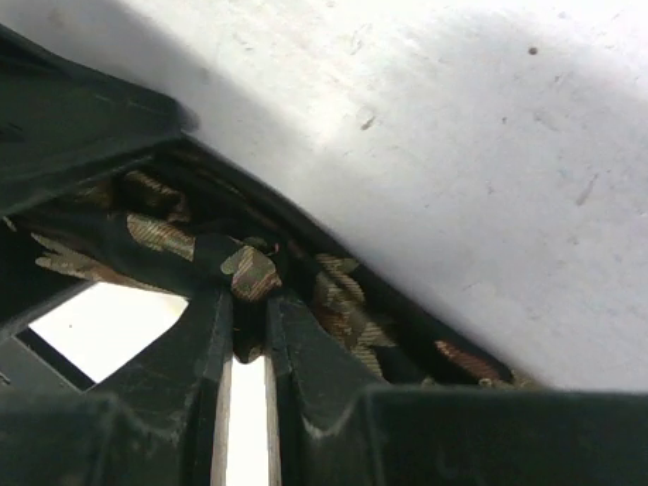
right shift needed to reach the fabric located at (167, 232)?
No.
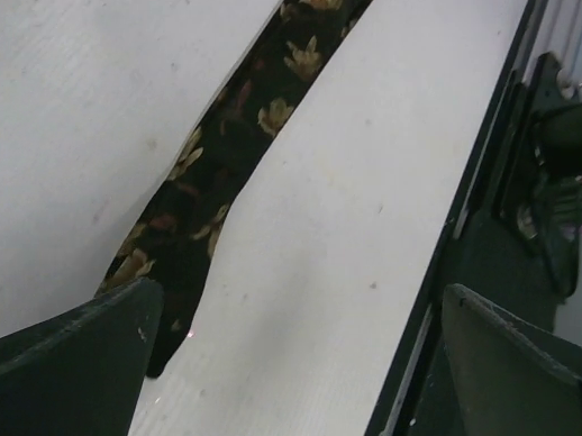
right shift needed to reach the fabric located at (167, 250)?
No.
